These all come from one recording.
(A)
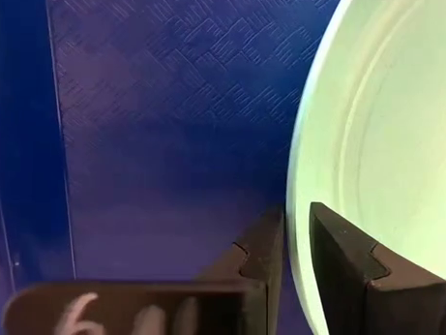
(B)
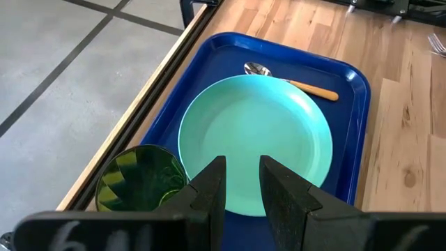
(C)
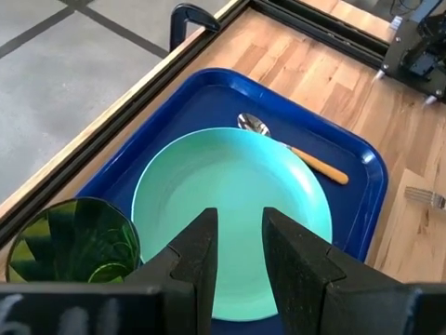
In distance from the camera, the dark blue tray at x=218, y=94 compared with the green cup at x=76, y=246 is farther.
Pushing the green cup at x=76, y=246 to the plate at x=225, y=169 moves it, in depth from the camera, farther
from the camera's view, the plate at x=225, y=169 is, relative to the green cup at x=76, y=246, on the right.
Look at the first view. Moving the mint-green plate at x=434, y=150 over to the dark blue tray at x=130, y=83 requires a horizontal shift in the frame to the left.
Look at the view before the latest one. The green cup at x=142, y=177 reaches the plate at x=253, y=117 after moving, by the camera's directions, 155 mm to the right, 80 mm up and 143 mm forward.
